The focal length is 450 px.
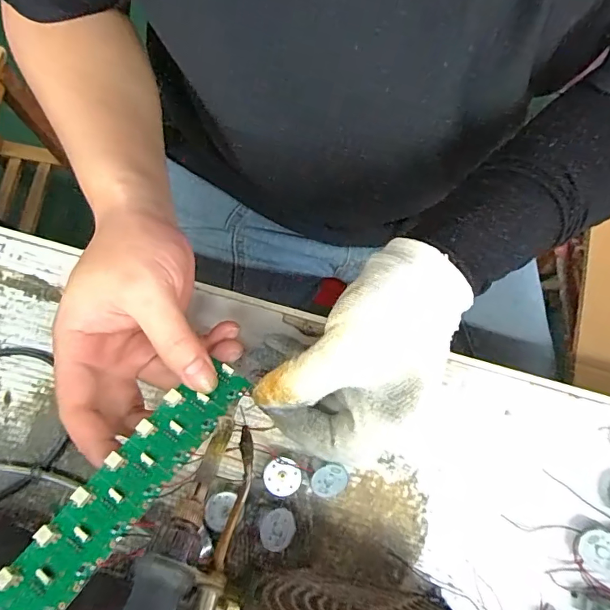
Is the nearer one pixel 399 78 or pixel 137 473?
pixel 137 473

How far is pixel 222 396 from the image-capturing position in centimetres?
23.8

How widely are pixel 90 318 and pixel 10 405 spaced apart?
0.124 metres

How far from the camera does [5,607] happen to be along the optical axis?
182mm

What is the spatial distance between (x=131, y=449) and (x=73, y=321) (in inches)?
2.81

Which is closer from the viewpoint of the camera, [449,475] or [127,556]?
[127,556]

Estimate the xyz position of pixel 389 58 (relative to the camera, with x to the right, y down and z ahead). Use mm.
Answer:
(49, -145, 266)

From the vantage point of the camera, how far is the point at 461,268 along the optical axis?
0.225 meters

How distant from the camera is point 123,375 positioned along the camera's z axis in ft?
0.827

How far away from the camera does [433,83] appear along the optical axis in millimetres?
270

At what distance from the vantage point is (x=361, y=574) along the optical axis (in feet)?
0.917

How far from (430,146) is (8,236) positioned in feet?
1.016

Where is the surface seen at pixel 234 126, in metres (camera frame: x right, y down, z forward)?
(-0.054, -0.136, 0.342)

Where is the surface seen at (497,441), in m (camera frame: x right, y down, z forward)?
(0.129, 0.092, 0.305)

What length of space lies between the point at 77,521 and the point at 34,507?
0.365 feet

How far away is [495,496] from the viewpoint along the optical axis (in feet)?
0.966

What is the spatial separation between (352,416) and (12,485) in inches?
8.87

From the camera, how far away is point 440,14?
0.763 ft

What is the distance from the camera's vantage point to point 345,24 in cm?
25.4

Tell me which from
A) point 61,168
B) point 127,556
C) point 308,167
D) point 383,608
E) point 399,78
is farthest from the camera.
point 61,168

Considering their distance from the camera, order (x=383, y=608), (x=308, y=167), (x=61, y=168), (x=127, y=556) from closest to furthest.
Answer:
(x=127, y=556) → (x=383, y=608) → (x=308, y=167) → (x=61, y=168)

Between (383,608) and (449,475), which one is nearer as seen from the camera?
(383,608)

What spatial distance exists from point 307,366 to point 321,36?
0.194 m
